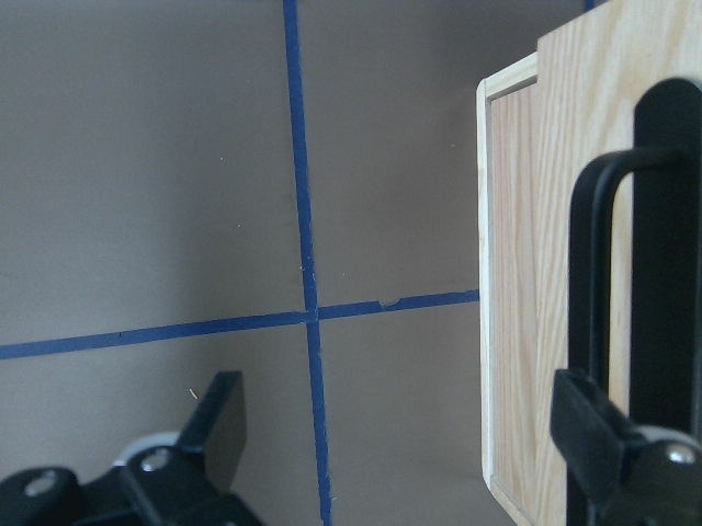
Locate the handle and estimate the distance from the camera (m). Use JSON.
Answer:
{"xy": [668, 241], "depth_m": 0.176}

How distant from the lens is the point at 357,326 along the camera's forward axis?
0.390m

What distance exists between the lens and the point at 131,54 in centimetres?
33.5

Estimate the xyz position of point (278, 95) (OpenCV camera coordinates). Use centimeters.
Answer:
(-5.7, -11.5, 35.6)

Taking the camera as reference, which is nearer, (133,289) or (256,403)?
(133,289)

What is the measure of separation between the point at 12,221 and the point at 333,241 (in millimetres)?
213

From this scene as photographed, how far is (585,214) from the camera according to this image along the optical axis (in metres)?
0.162

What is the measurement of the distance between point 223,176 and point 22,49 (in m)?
0.144

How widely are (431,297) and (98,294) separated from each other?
0.787 ft

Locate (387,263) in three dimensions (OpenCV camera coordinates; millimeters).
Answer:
(21, 2, 388)

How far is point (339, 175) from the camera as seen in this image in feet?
1.221

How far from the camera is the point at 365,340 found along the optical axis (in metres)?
0.393

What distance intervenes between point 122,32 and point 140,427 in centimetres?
27.2

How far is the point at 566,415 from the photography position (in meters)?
0.134

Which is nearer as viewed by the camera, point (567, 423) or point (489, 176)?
point (567, 423)

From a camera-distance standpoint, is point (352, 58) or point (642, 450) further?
point (352, 58)

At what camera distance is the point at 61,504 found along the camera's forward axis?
8.9 cm

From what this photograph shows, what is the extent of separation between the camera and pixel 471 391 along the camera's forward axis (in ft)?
1.371
